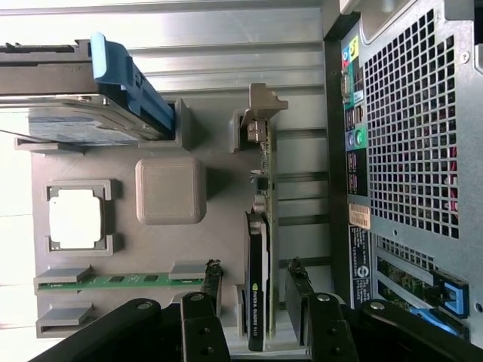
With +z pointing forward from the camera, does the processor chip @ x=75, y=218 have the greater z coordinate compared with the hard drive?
yes
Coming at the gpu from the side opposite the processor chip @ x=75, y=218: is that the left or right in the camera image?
right
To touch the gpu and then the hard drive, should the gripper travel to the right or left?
left
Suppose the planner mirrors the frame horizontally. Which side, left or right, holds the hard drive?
right
